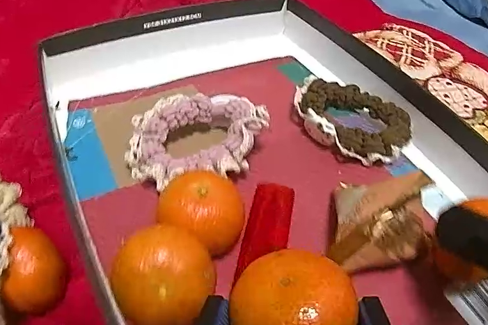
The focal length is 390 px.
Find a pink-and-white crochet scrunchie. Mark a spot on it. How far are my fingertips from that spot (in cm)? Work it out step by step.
Where the fingertips would meet: at (289, 306), depth ≈ 13.1 cm
Pink-and-white crochet scrunchie: at (174, 112), depth ≈ 19.9 cm
Forward = object depth - fingertip depth = 19.9 - 13.1 = 6.8 cm
Right of the fingertips ≈ -6.2 cm
Down from the fingertips ≈ -8.4 cm
Straight-line distance = √(forward² + right² + down²) = √(6.8² + (-6.2)² + (-8.4)²) = 12.5 cm
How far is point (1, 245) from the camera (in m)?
0.122
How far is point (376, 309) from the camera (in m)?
0.111
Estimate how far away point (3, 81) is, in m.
0.238
